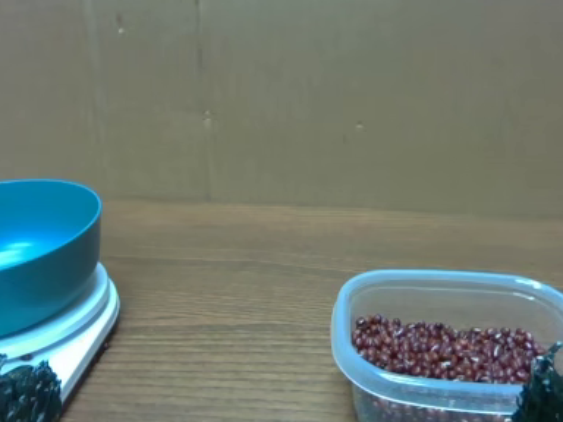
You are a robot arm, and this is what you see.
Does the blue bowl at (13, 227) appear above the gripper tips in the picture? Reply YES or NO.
YES.
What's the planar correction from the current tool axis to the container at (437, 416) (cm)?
Move 7.9 centimetres to the right and 13.6 centimetres down to align with the container at (437, 416).
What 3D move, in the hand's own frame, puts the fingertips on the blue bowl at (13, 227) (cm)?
Using the gripper's own axes, the move from the fingertips to the blue bowl at (13, 227) is 25.1 centimetres to the left, 11.3 centimetres down and 30.8 centimetres forward.
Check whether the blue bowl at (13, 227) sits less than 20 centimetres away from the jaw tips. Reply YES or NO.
NO
